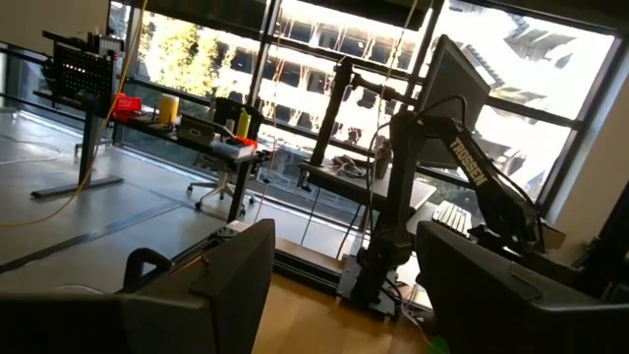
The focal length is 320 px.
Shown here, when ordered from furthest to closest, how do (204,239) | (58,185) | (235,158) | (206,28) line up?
(206,28) → (58,185) → (235,158) → (204,239)

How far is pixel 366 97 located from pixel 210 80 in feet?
5.62

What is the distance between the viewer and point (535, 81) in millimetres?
2970

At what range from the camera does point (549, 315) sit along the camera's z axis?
0.170ft

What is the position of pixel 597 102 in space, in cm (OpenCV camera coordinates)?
(253.8, -70.0, 285.1)

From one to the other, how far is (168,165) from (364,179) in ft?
10.18

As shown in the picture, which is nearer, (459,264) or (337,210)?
(459,264)

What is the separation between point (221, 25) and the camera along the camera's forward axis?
332.2cm

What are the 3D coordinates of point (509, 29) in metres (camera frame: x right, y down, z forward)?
(1.793, -1.398, 2.932)

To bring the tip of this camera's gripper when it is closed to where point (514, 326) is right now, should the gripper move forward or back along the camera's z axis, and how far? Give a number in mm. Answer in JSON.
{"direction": "back", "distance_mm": 50}

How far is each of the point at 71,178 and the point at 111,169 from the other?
48.6 cm

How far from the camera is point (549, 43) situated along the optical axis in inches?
113.59

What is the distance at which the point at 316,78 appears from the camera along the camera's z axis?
326.1 centimetres

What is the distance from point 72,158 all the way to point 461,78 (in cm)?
356.3

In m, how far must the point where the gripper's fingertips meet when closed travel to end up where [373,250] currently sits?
0.57

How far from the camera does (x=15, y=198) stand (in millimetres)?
2198

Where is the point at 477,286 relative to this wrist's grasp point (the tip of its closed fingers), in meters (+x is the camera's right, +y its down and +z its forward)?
(0.026, 0.005, -0.039)

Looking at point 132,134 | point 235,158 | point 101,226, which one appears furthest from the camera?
point 132,134

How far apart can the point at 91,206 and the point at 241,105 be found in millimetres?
1386

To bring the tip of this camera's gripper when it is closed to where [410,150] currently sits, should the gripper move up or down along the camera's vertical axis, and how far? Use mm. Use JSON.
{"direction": "up", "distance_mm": 77}

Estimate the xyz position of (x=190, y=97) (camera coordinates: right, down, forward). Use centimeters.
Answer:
(-142.4, -91.8, 353.9)

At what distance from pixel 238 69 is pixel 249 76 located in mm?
140

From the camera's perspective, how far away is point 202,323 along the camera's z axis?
5.4 cm

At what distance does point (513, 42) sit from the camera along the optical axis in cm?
294.7

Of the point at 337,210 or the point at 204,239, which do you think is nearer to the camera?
the point at 204,239

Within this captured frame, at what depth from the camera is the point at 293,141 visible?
11.190 ft

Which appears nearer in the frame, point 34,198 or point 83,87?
point 83,87
